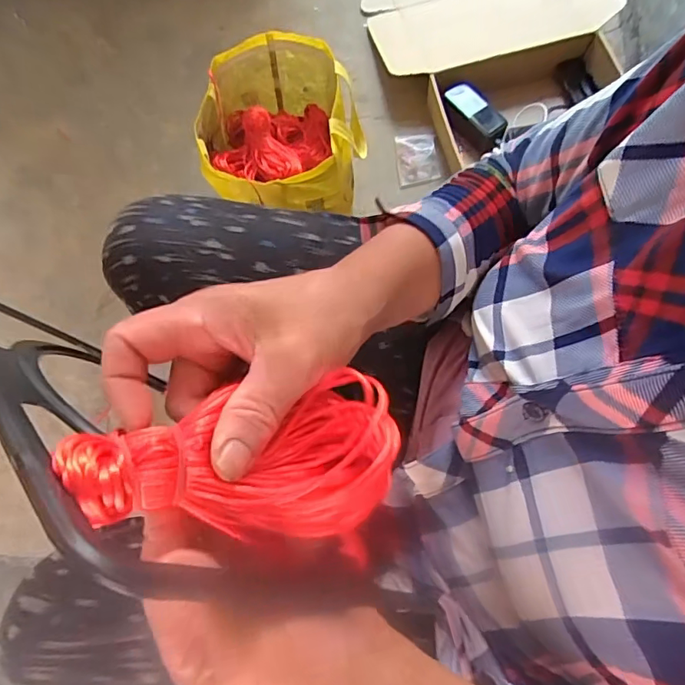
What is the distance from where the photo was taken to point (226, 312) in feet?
0.748

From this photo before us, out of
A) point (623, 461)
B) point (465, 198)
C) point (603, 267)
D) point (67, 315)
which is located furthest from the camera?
point (67, 315)

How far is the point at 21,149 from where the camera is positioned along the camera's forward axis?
1.059 metres

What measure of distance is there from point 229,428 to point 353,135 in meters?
0.644

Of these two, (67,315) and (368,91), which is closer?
(67,315)

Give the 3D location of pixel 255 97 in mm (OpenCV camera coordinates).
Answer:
(-146, -410, 838)

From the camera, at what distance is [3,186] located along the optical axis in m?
0.955

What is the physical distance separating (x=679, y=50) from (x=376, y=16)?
3.072ft

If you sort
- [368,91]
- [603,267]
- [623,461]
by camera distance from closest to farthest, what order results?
1. [623,461]
2. [603,267]
3. [368,91]

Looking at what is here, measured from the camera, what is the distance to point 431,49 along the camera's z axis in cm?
102.3

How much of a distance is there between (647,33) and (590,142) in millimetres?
816

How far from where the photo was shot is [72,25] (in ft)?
3.356

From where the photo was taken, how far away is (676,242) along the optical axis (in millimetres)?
229

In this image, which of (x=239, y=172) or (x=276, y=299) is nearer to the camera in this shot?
(x=276, y=299)

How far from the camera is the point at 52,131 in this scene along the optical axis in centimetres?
105.2

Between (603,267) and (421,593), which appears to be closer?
(603,267)

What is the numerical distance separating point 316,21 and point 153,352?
98.6 centimetres

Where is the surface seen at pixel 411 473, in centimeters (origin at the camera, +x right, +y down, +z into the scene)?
(5.2, 9.8, 37.6)

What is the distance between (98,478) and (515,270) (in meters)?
0.269

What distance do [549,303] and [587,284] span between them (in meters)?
0.028

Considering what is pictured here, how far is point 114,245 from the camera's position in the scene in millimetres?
475

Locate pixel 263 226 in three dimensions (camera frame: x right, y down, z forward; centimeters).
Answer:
(-7.4, -10.7, 46.4)

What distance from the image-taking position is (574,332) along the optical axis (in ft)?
0.913
